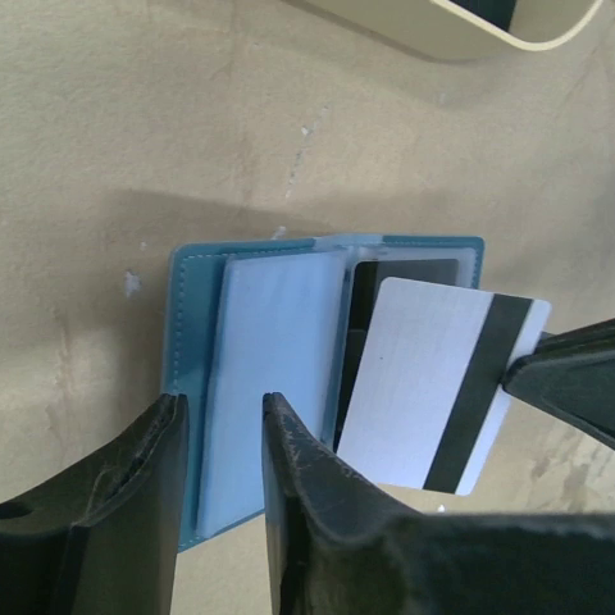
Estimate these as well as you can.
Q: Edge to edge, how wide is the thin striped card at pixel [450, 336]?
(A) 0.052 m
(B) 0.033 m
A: A
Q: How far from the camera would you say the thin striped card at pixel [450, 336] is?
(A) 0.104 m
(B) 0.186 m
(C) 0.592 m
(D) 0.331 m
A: B
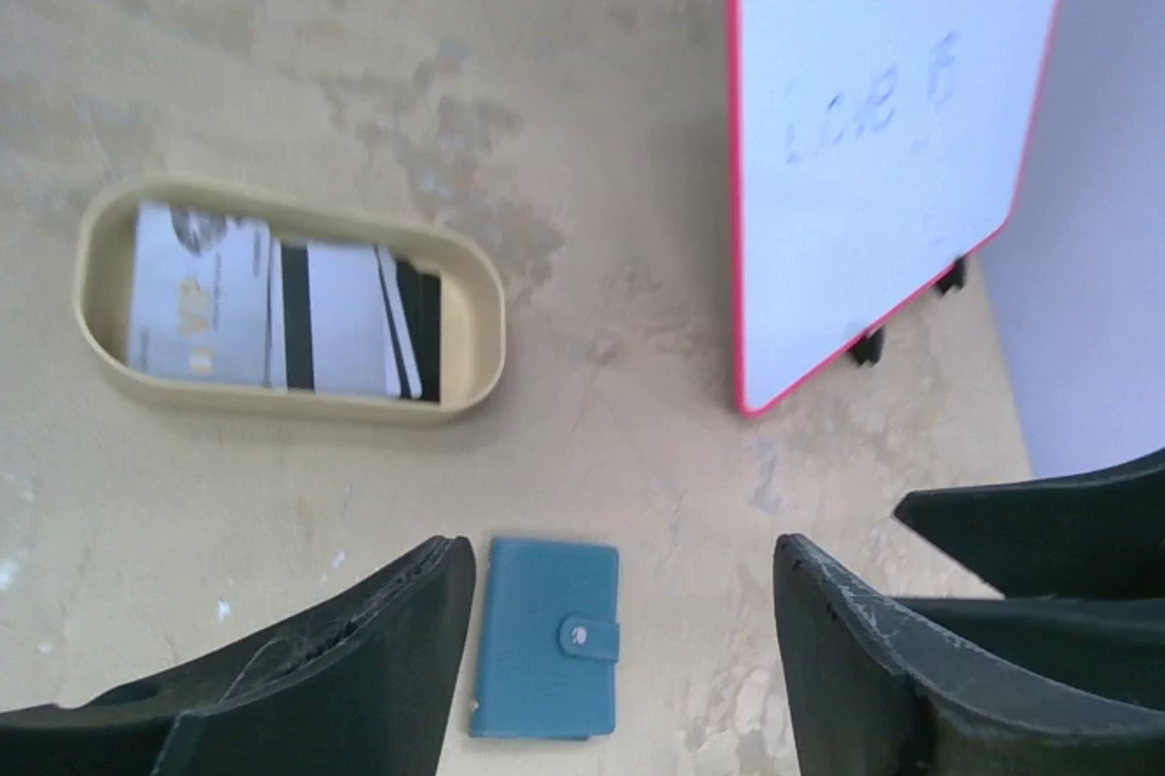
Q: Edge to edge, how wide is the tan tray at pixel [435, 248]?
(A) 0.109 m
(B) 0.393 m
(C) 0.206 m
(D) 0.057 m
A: A
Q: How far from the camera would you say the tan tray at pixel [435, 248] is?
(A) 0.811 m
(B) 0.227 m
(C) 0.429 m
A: C
